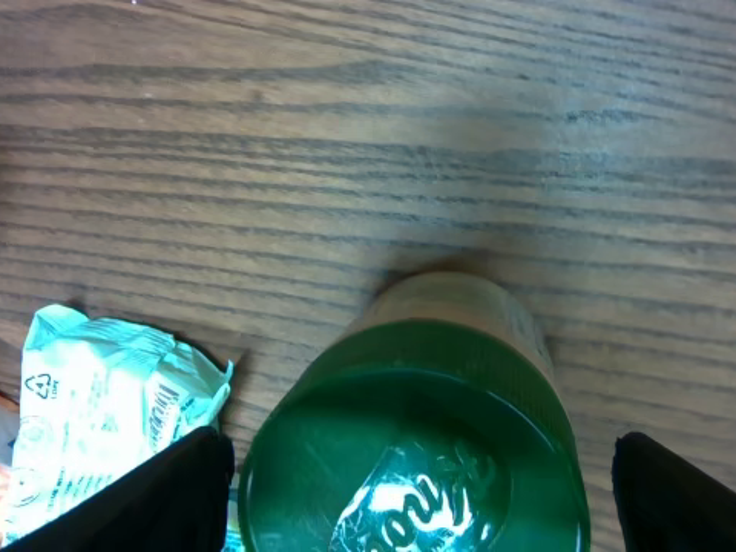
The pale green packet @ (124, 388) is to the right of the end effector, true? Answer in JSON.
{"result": false}
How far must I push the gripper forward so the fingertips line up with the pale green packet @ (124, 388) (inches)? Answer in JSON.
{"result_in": 2.5}
